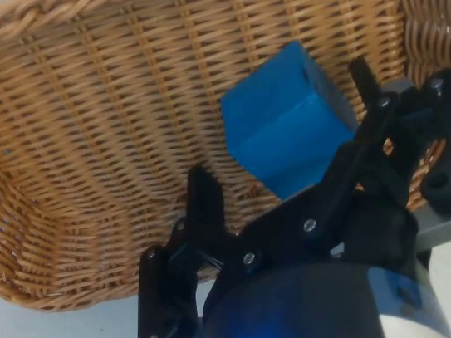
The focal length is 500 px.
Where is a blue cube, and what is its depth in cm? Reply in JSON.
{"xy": [287, 116], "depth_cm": 22.1}
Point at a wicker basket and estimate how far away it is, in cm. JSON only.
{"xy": [88, 89], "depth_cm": 26.9}
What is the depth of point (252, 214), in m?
0.311
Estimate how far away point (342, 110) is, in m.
0.238
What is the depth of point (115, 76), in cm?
26.6
